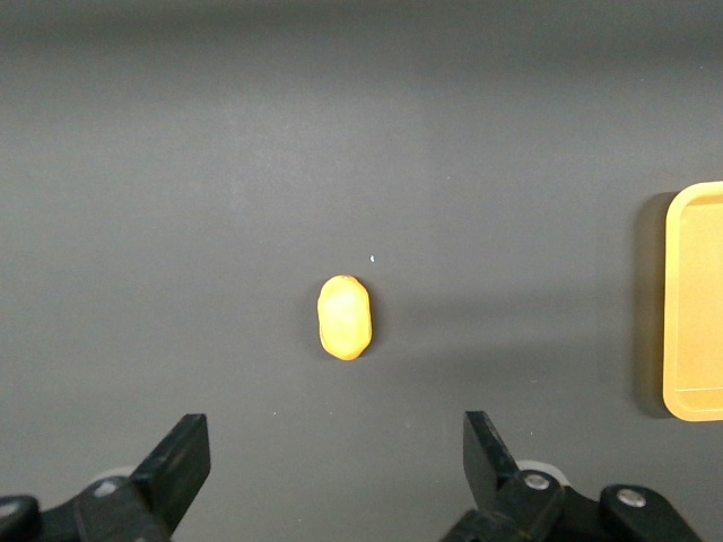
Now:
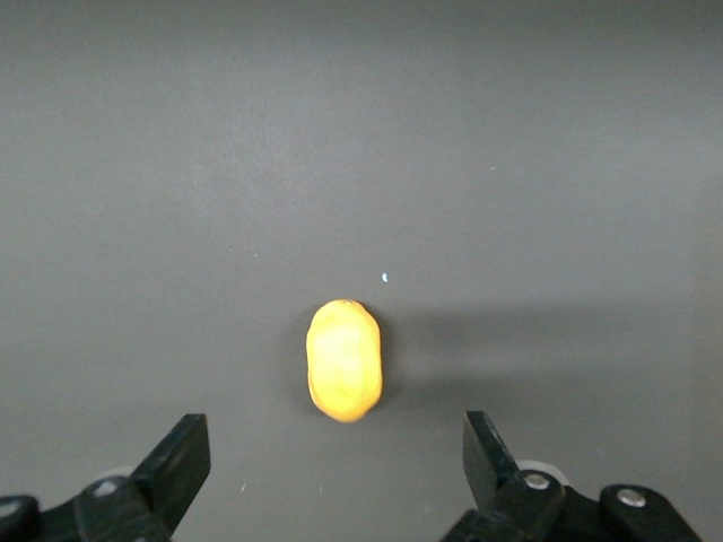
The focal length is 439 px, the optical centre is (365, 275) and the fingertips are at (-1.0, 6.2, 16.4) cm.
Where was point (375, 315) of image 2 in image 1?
[366, 286]
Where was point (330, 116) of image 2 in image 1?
[329, 143]
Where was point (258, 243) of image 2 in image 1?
[280, 236]
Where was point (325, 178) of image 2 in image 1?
[327, 188]
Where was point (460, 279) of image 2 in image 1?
[427, 259]
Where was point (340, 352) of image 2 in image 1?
[341, 312]
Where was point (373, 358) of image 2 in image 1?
[364, 315]
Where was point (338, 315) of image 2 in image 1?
[339, 286]
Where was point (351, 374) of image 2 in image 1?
[349, 326]
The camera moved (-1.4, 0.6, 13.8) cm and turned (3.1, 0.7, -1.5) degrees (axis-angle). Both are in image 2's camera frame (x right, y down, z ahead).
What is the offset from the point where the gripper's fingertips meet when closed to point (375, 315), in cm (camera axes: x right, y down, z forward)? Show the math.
In image 1: (366, 286)
Lens distortion: small
Without the rotation = (366, 286) rotated by (-3.1, -0.7, 1.5) degrees = (360, 310)
Shift in x = 360 - 375 = -15 px
Pixels from centre = 360 - 365 = -5 px
Depth = (focal length * move right - pixels from centre * move ahead) / shift = (439 * (-1.4) - (-5) * 13.8) / (-15) = (-614.6 - (-69)) / (-15) = -545.6 / (-15) = 36.4 cm
Right of the camera = (x - centre x) * depth / focal length = (375 - 365) * 36.4 / 439 = 0.8 cm
Down from the camera = (y - centre y) * depth / focal length = (315 - 275) * 36.4 / 439 = 3.3 cm
Offset = (right, down, depth) - fingertips = (0.8, 3.3, 36.4) - (-1.0, 6.2, 16.4) = (1.8, -2.9, 20.0) cm
Would the fingertips close on that exact spot? no
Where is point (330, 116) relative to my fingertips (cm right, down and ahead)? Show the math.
In image 1: (329, 143)
Lens distortion: small
Without the rotation = (329, 143) rotated by (-3.1, -0.7, 1.5) degrees = (327, 167)
Shift in y = 167 - 116 = 51 px
Pixels from centre = 167 - 275 = -108 px
Depth = (focal length * move down - pixels from centre * move ahead) / shift = (439 * 0.6 - (-108) * 13.8) / 51 = (263.4 - (-1490.4)) / 51 = 1753.8 / 51 = 34.4 cm
Right of the camera = (x - centre x) * depth / focal length = (330 - 365) * 34.4 / 439 = -2.7 cm
Down from the camera = (y - centre y) * depth / focal length = (116 - 275) * 34.4 / 439 = -12.5 cm
Offset = (right, down, depth) - fingertips = (-2.7, -12.5, 34.4) - (-1.0, 6.2, 16.4) = (-1.7, -18.7, 18.0) cm
Would the fingertips close on that exact spot? no
